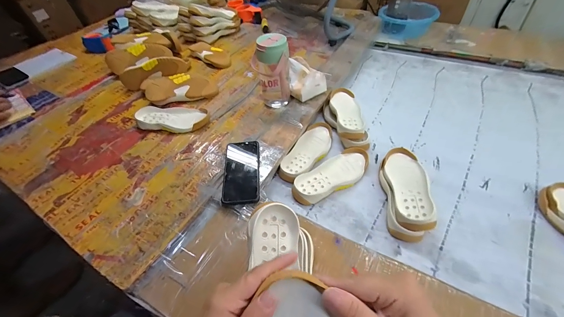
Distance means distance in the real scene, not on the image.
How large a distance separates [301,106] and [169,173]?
392mm

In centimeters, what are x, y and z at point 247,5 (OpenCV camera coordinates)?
(-17.1, -75.3, 124.0)

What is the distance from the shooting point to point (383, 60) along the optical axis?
98.5cm

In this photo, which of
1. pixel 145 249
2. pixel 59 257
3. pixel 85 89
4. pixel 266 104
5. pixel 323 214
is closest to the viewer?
pixel 145 249

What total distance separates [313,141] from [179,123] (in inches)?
14.80

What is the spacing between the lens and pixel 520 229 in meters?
0.488

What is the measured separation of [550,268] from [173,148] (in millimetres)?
813

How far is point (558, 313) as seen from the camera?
396 millimetres

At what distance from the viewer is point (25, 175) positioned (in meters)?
0.623

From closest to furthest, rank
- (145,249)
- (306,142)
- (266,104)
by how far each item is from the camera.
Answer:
(145,249), (306,142), (266,104)

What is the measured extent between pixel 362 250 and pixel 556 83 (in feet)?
2.898

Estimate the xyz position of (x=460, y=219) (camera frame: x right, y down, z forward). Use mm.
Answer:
(364, 125, 515)

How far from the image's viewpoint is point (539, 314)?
39.7cm

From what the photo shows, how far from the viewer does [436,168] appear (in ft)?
1.991

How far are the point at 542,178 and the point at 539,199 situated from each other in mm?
80

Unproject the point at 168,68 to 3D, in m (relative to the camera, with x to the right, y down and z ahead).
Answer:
(-0.380, -0.301, 0.843)

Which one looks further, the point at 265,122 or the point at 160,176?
the point at 265,122

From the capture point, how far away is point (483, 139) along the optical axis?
2.162ft

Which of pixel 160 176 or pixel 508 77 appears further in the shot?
pixel 508 77

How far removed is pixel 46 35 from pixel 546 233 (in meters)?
3.076

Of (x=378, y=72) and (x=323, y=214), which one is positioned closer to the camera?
(x=323, y=214)

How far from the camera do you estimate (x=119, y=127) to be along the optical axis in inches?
28.73

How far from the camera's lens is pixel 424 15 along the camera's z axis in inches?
40.33
